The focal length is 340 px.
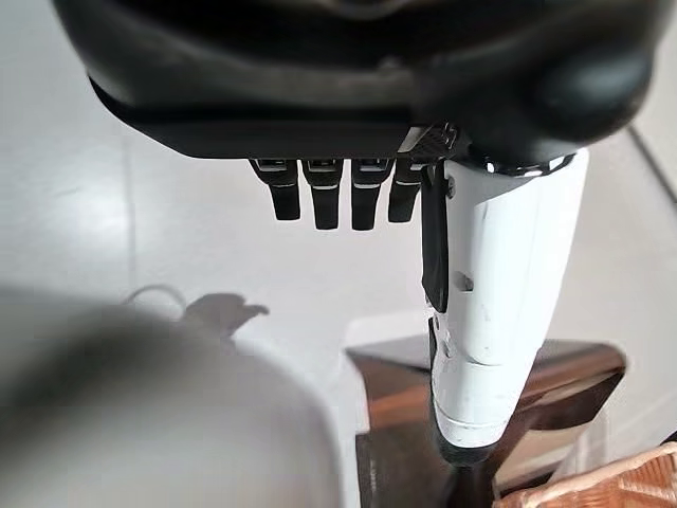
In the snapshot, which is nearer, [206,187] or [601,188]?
[206,187]

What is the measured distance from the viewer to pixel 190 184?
69.0cm

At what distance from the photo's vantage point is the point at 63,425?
500 millimetres

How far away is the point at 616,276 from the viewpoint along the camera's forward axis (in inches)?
41.19

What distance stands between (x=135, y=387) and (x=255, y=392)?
18.6 centimetres

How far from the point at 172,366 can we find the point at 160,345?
4.1 cm

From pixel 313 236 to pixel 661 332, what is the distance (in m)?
1.09

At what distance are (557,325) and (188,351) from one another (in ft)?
2.91

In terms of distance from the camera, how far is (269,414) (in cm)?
60.3

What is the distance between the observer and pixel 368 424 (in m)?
0.66

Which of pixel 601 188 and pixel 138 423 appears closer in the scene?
pixel 138 423

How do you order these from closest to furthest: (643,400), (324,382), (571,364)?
(571,364)
(324,382)
(643,400)

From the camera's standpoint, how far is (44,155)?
614mm

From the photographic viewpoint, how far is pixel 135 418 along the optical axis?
53.2cm

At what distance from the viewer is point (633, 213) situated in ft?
3.91

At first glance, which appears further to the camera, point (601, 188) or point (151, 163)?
point (601, 188)

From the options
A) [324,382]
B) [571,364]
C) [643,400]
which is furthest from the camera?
[643,400]

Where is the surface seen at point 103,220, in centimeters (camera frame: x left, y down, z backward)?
(43.3, -4.8, -60.9)

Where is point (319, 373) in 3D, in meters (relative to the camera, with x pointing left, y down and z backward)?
(0.053, 0.239, -0.658)

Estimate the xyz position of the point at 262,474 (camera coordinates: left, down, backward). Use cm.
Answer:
(14.1, 37.6, -57.0)

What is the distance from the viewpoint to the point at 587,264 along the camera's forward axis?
102.4 centimetres

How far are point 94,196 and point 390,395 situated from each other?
2.202 ft

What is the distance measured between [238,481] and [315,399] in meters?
0.17
